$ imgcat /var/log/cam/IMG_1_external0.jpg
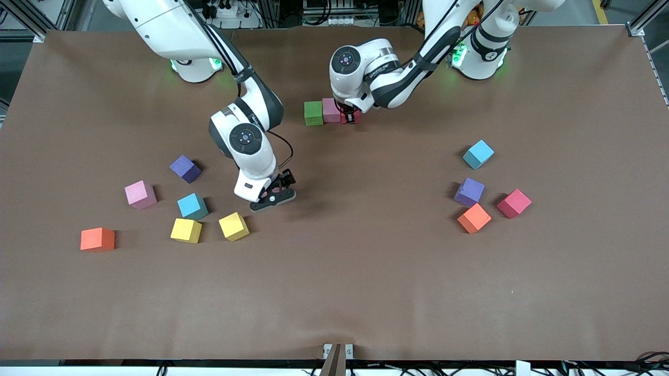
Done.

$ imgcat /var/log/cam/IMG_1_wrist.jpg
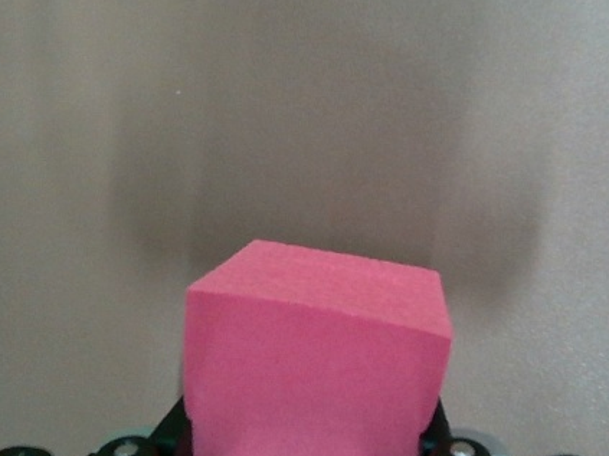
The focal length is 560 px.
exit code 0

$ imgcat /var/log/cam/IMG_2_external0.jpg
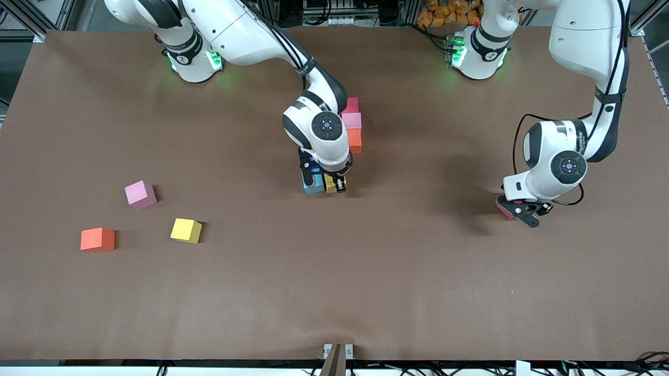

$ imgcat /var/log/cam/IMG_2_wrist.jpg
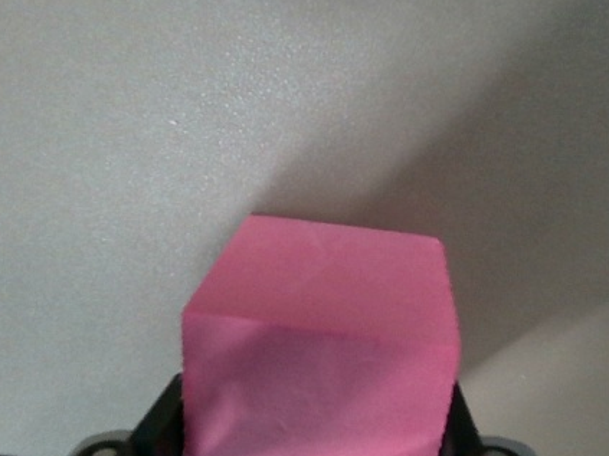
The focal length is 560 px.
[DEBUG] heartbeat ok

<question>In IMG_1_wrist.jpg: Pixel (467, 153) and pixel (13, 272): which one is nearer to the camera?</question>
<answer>Pixel (467, 153).</answer>
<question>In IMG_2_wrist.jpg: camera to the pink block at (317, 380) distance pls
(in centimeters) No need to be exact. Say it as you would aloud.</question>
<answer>Twelve centimetres.</answer>
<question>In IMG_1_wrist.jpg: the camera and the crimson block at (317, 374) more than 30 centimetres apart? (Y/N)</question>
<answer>N.</answer>
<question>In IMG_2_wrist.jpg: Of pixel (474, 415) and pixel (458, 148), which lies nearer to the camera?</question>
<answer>Pixel (458, 148).</answer>
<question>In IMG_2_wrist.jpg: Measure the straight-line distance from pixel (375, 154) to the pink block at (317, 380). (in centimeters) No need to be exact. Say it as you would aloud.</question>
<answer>Seven centimetres.</answer>
